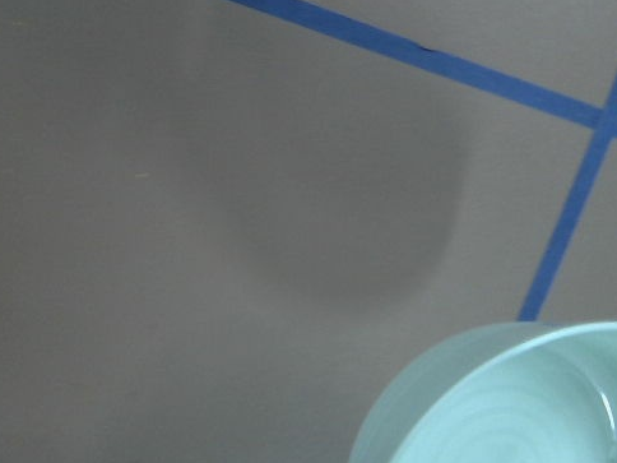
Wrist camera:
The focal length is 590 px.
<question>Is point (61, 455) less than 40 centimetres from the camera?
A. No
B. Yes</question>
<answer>B. Yes</answer>
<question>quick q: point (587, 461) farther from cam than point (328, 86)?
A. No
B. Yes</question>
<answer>A. No</answer>
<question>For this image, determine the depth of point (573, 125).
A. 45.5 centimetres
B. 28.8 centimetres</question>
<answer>B. 28.8 centimetres</answer>
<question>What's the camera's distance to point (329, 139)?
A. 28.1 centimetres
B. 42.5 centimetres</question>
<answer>A. 28.1 centimetres</answer>
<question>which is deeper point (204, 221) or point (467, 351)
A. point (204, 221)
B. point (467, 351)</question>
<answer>A. point (204, 221)</answer>
